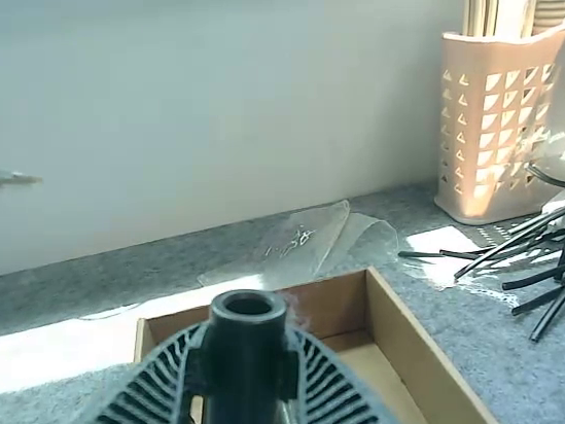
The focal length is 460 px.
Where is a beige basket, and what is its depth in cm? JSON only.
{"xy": [497, 82], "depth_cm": 36.5}
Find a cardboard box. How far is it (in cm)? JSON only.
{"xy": [353, 311], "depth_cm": 31.4}
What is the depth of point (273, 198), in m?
0.498
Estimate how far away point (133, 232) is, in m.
0.477
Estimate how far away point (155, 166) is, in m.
0.452
